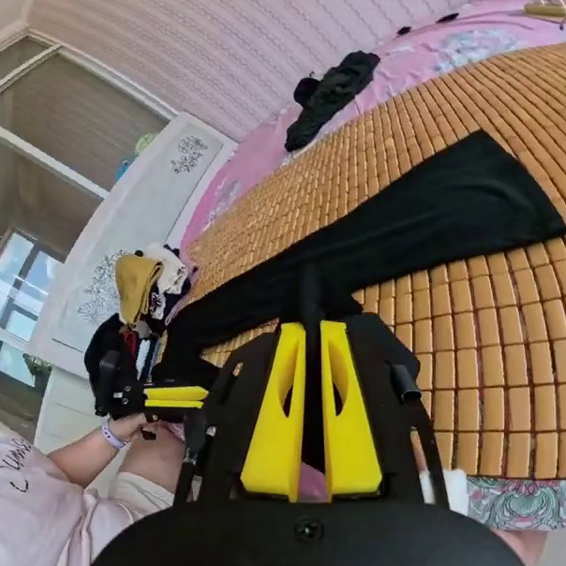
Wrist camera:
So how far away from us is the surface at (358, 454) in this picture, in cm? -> 5.6 cm
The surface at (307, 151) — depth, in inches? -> 30.9 in
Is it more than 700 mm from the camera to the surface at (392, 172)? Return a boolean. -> false
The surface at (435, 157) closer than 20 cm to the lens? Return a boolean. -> false
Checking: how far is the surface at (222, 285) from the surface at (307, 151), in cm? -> 48.9 cm
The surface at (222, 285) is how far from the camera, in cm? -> 71.1 cm
